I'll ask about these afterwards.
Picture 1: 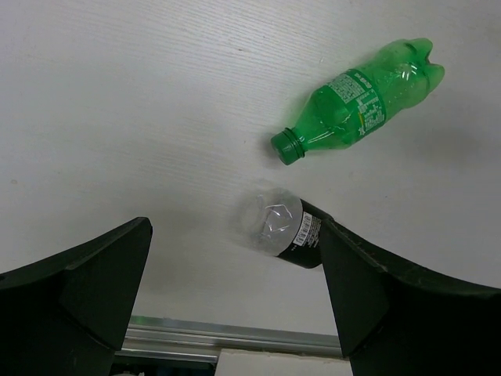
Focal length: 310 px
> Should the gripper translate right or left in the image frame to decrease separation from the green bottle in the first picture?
right
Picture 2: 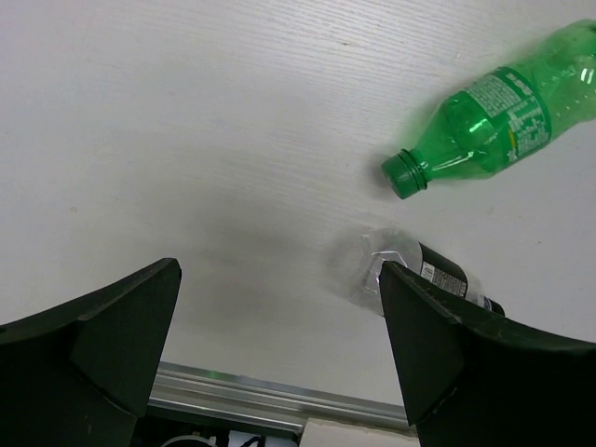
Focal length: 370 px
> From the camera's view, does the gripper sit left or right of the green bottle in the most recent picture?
left
